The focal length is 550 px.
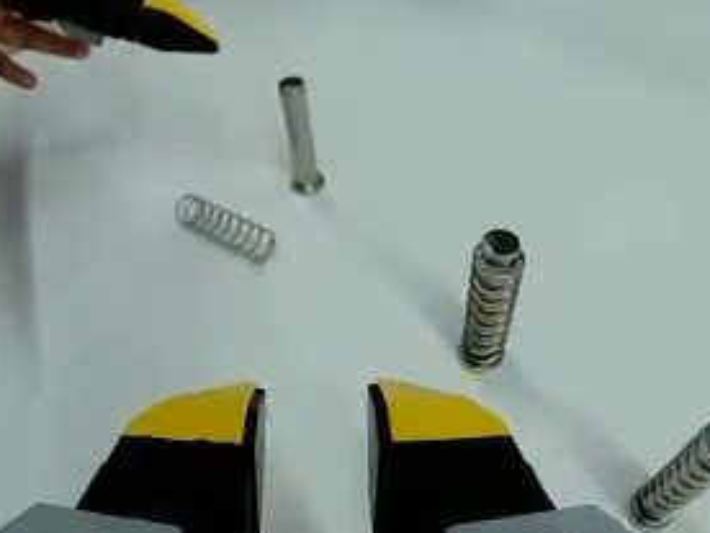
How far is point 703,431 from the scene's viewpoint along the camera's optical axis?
0.368 ft

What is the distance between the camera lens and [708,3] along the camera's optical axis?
1.333ft

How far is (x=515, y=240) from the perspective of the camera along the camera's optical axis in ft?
0.50

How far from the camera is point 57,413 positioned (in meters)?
0.18

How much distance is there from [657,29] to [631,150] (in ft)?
0.62

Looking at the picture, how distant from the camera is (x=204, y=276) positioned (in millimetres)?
228

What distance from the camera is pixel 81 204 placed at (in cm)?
26.9

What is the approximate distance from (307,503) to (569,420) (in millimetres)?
88

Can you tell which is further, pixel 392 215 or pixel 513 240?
pixel 392 215

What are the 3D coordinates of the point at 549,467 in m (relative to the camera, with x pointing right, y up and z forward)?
(0.062, -0.066, 0.159)

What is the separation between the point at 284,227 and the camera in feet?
0.81

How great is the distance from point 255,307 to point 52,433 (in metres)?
0.10

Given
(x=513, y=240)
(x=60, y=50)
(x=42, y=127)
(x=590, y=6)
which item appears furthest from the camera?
(x=590, y=6)

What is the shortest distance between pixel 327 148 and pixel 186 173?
78 millimetres

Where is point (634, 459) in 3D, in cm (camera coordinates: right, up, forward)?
(9.1, -6.7, 15.5)

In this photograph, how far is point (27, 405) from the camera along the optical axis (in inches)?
7.19

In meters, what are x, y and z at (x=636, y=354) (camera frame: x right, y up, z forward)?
(0.104, -0.037, 0.182)

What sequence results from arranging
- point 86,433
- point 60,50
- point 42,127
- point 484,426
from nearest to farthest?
point 484,426 → point 86,433 → point 60,50 → point 42,127

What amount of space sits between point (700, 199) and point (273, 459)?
22.5cm

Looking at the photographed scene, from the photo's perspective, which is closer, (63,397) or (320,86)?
(63,397)

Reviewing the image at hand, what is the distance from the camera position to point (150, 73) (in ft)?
1.24

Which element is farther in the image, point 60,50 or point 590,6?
point 590,6

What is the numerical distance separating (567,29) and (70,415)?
0.41 meters
